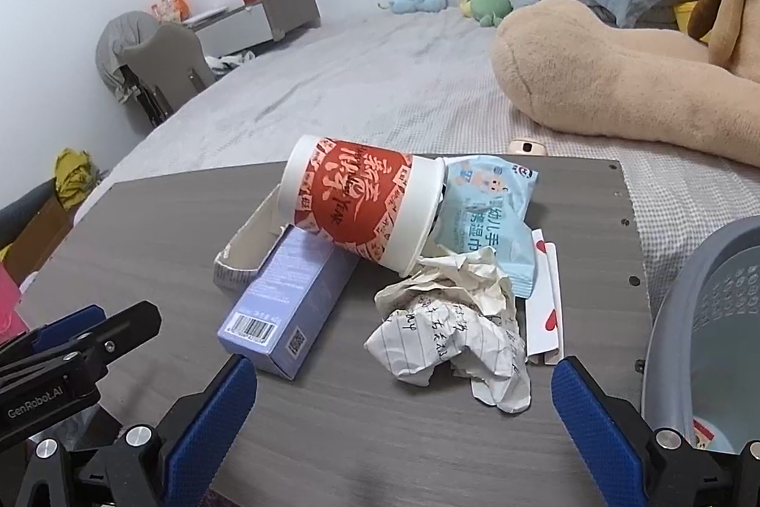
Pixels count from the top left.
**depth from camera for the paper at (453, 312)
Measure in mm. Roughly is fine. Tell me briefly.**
Looks like 172 millimetres.

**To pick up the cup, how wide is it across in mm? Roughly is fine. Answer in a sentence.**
It measures about 56 millimetres.

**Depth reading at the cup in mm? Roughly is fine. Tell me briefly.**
Close to 186 millimetres.

